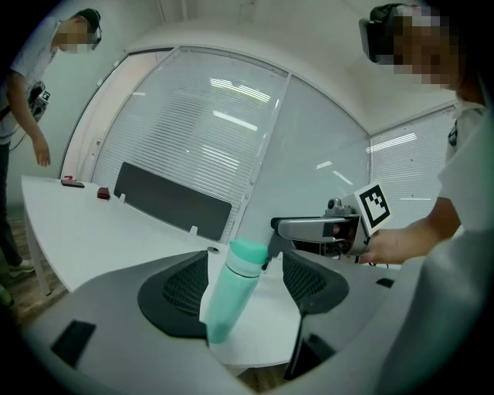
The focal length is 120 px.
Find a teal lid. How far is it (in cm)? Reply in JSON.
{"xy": [251, 251], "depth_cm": 15.2}
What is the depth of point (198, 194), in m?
0.65
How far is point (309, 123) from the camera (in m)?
0.83
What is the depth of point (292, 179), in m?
0.79
